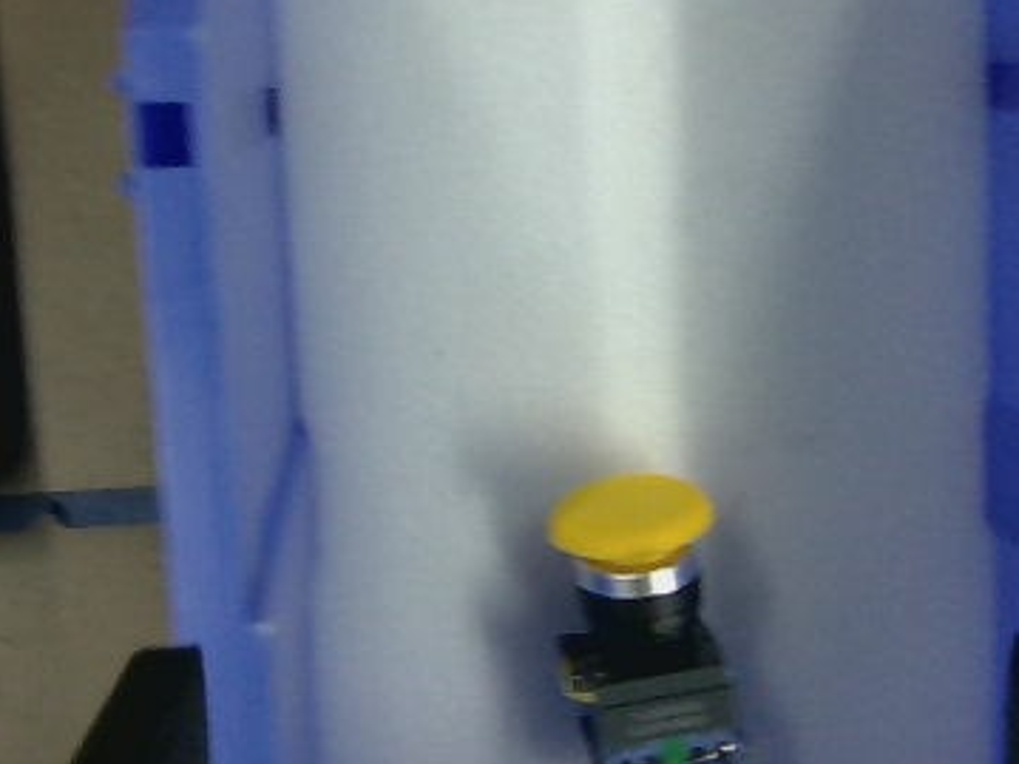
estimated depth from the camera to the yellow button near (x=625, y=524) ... 30.5 centimetres
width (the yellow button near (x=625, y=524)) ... 3.8 centimetres
